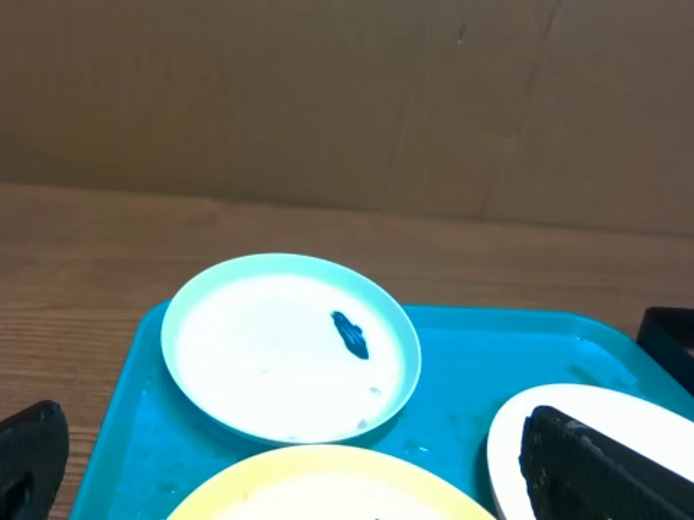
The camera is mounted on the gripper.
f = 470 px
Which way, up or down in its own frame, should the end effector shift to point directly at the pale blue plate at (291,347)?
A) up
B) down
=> B) down
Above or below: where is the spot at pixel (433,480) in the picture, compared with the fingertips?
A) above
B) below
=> B) below
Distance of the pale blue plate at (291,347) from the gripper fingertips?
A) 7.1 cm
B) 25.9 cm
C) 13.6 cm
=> B) 25.9 cm
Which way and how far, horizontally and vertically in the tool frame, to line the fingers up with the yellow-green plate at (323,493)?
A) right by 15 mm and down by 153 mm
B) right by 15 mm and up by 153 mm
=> A) right by 15 mm and down by 153 mm
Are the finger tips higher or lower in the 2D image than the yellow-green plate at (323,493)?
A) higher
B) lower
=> A) higher
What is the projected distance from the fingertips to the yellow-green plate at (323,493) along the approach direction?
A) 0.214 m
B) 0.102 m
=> B) 0.102 m
